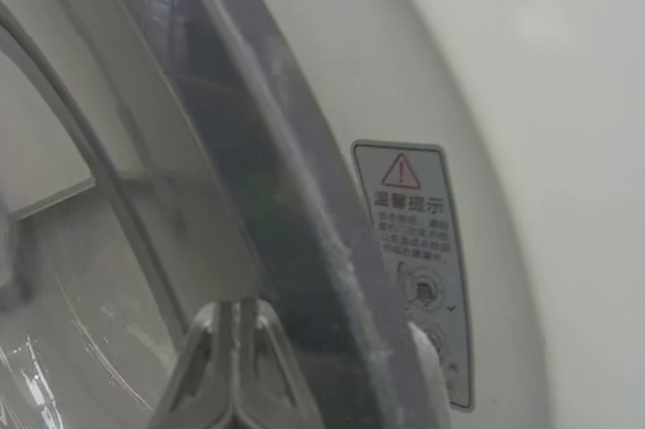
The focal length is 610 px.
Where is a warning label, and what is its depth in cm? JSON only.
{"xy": [421, 268], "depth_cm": 17.4}
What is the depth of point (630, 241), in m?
0.129
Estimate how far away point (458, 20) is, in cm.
13.5
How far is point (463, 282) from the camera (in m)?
0.166
